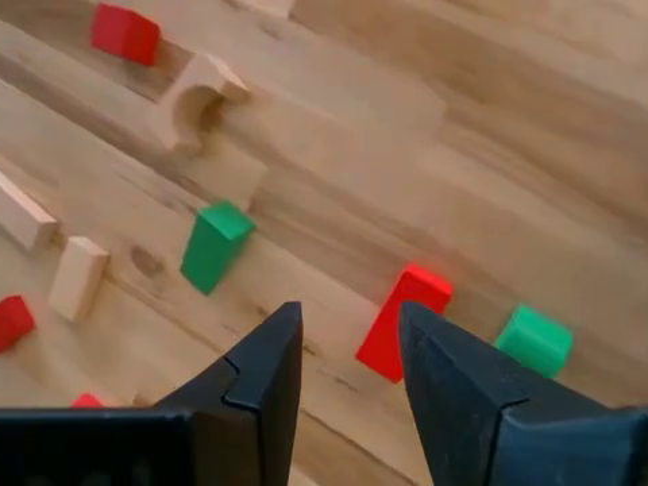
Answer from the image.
- For my depth test, please say which of the red bar at pixel 384,343 and the arch at pixel 199,103 is the farther object.
- the arch
- Does the green bar at pixel 213,243 lie beyond 10cm of the camera? True or false?
- true
- The spot at pixel 570,226 from the arch at pixel 199,103, distance?
- 24cm
- Verify: the green cube at pixel 533,339 has smaller depth from the camera than the spot at pixel 200,145. True or false?
- true
- From the camera, how far is the spot at pixel 246,327?
- 31cm
- If you measured straight from the spot at pixel 246,327 to the green cube at pixel 533,339 with a ruler, what would you get?
- 18cm
- Is the spot at pixel 385,336 more in the foreground than the spot at pixel 199,196? True or false?
- true
- the spot at pixel 132,42 further from lens than the spot at pixel 570,226
True or false?
- true
